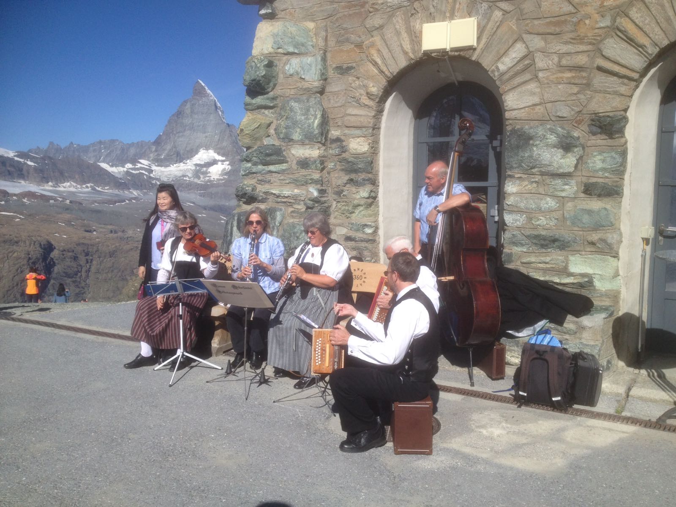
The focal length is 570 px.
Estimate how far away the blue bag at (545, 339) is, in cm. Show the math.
Opposite edges: (527, 341), (562, 345)
Real span ≈ 27.0 cm
Span in pixels = √((562 - 527)² + (345 - 341)²) = 35 px
Distance from the camera = focal length × real span / span in pixels = 570 × 27.0 / 35 = 439.7 cm
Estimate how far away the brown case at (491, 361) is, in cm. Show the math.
Opposite edges: (495, 341), (495, 380)
Real span ≈ 31.3 cm
Span in pixels = 380 - 341 = 39 px
Distance from the camera = focal length × real span / span in pixels = 570 × 31.3 / 39 = 457.5 cm
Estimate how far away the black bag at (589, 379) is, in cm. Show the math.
Opposite edges: (587, 353), (588, 406)
Real span ≈ 37.6 cm
Span in pixels = √((588 - 587)² + (406 - 353)²) = 53 px
Distance from the camera = focal length × real span / span in pixels = 570 × 37.6 / 53 = 404.4 cm
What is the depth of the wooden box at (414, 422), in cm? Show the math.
Opposite edges: (426, 397), (426, 455)
Real span ≈ 33.6 cm
Span in pixels = 455 - 397 = 58 px
Distance from the camera = focal length × real span / span in pixels = 570 × 33.6 / 58 = 330.2 cm
